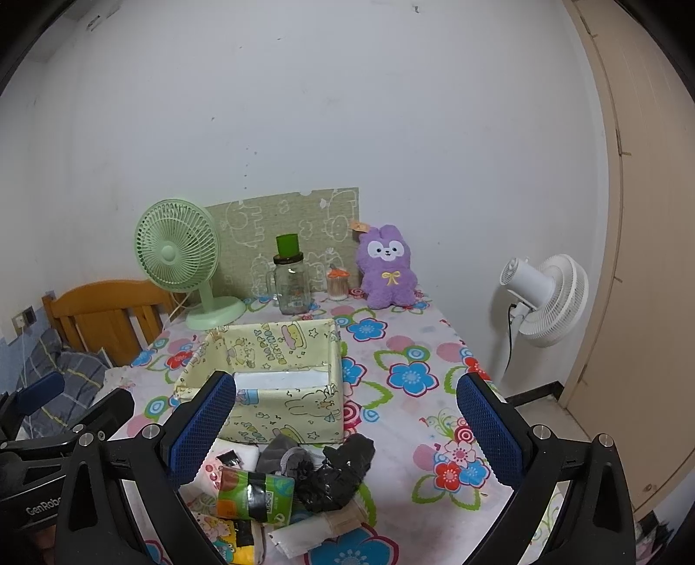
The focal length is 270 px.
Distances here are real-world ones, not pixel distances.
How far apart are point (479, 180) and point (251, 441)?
81.6cm

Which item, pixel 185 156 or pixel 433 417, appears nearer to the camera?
pixel 433 417

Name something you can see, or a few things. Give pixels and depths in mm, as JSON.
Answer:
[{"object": "green-orange packet", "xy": [254, 496], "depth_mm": 187}]

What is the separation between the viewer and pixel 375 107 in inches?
22.39

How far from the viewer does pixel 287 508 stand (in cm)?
18.9

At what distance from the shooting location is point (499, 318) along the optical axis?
83.8 centimetres

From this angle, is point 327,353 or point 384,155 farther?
point 384,155

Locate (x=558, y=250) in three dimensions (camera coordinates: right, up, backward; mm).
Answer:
(792, 176, -750)

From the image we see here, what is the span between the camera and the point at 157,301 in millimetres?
704

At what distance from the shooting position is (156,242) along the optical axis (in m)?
0.450

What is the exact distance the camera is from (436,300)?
2.604 ft

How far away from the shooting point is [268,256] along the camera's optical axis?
718mm

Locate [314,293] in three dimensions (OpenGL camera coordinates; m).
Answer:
(-0.086, 0.012, -0.737)

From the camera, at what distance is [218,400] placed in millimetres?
91

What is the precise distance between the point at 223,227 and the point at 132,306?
1.477 feet

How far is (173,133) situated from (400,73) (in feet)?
2.151

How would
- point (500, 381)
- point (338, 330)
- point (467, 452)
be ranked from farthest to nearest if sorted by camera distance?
point (500, 381) > point (338, 330) > point (467, 452)

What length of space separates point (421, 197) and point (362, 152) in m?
0.201
